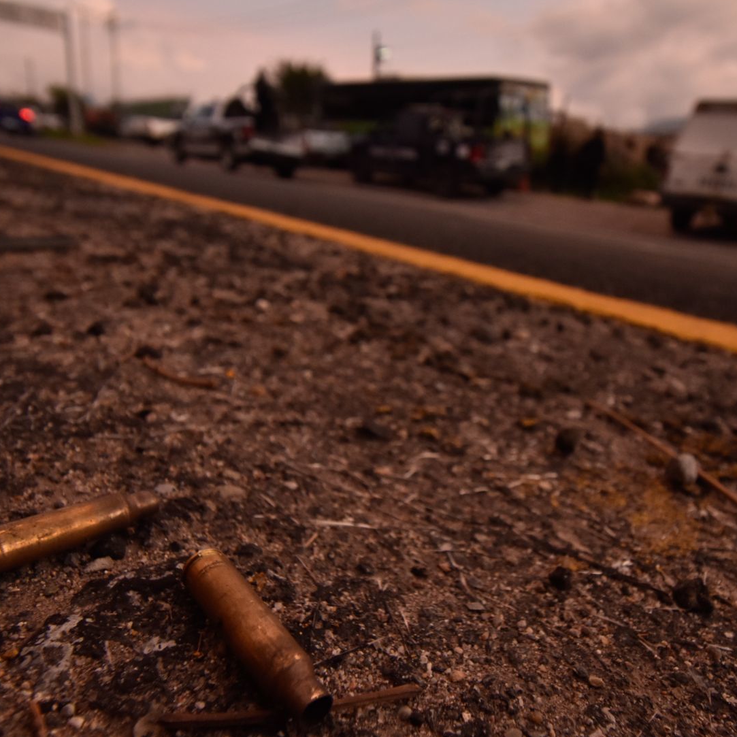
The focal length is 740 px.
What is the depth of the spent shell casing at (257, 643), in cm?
15.4
